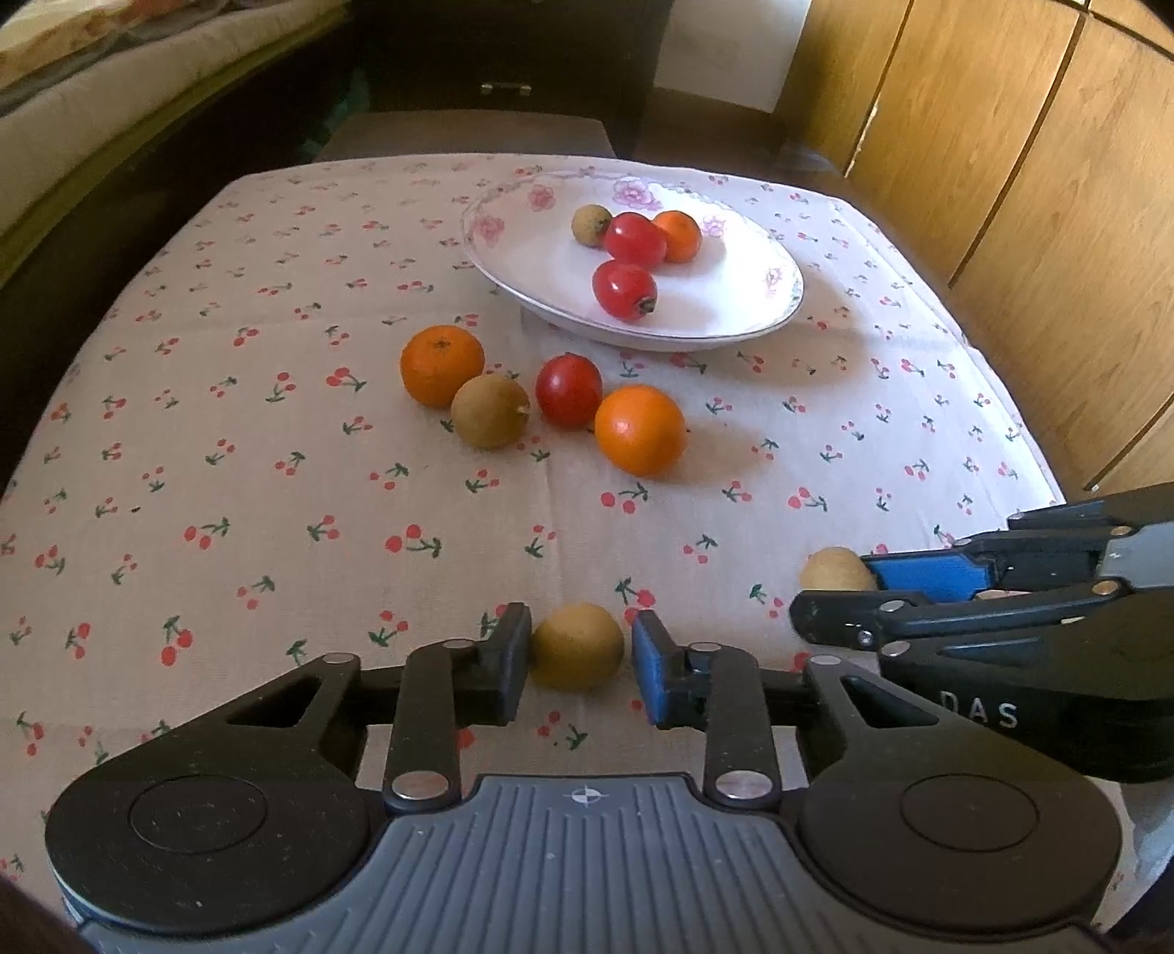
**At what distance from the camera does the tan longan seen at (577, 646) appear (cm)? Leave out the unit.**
14.2

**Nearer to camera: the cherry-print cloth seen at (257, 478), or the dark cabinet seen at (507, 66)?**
cherry-print cloth

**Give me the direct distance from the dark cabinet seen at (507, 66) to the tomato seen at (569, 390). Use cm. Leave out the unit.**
94.0

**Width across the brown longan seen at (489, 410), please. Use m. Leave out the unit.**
0.028

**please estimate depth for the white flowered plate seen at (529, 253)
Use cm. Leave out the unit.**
28.4

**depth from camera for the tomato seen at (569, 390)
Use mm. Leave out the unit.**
210

